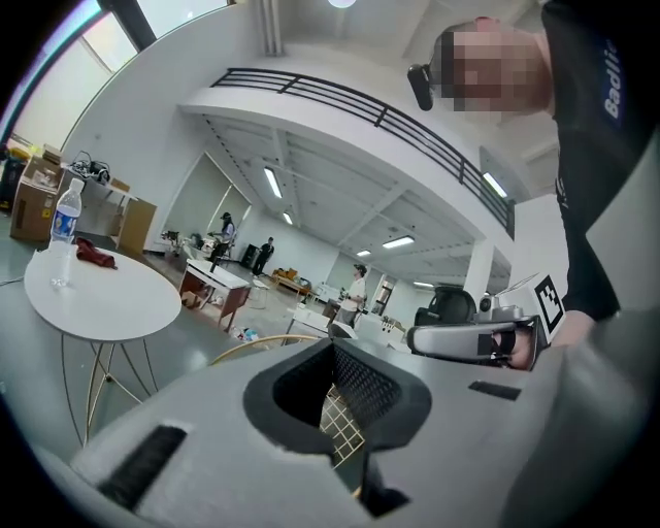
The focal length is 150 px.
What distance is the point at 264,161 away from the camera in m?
2.809

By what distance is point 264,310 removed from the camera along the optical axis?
307.8 centimetres

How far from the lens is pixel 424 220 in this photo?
2.604 meters

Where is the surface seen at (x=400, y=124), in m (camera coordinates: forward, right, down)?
(1.799, 1.101, -2.106)

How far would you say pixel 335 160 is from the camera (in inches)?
85.97

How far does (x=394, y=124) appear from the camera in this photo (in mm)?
1758

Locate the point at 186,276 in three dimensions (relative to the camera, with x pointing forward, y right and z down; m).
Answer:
(1.324, -1.509, 0.157)

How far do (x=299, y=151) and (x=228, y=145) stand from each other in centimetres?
205.3

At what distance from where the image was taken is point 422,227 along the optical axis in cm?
288.1

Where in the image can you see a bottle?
(65,218)

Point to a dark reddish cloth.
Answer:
(96,255)

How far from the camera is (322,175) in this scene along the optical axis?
9.074 ft

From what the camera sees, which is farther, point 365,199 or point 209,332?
point 365,199

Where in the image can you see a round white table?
(98,295)

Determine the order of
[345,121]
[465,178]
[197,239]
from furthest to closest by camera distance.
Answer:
[197,239] → [465,178] → [345,121]

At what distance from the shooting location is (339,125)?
58.29 inches

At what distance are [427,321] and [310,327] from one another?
987mm

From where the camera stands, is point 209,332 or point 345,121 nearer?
point 209,332

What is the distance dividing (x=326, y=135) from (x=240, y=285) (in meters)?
1.912

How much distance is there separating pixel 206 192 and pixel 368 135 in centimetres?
414.6
